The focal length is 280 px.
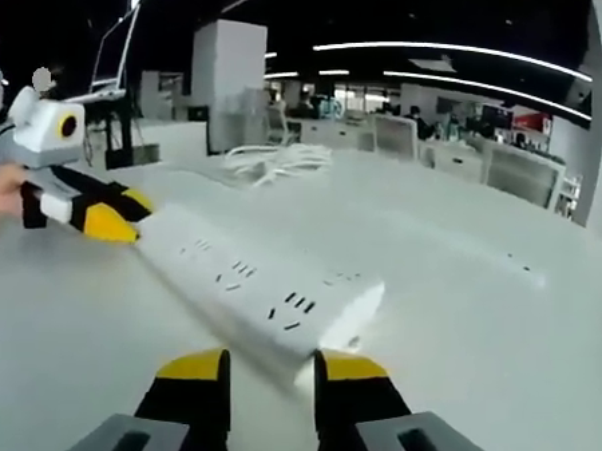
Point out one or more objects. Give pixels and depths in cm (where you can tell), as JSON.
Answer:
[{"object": "strip", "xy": [253, 284], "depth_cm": 16.2}, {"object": "coiled cable", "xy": [278, 161]}]

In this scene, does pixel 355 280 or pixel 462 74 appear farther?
pixel 462 74

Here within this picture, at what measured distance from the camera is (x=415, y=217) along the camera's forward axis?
0.386 metres

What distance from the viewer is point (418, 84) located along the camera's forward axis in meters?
4.602

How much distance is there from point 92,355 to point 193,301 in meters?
0.078

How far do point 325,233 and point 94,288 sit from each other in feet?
0.762

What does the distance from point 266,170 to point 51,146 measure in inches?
13.41

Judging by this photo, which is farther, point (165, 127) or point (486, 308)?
point (165, 127)

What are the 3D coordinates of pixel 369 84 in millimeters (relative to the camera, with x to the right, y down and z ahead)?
(1341, -2620, 4758)

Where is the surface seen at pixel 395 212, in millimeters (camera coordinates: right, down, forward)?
(139, -20, 400)

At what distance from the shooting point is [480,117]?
3.990 metres

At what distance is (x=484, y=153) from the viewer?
1.143m

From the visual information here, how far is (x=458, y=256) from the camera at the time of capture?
28.3 centimetres

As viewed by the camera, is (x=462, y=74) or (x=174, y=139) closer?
(x=174, y=139)

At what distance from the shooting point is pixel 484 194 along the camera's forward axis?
2.037ft

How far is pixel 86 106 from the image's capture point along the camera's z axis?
19.77 inches

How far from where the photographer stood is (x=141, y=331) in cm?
14.6

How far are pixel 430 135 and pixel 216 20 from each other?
388.8cm
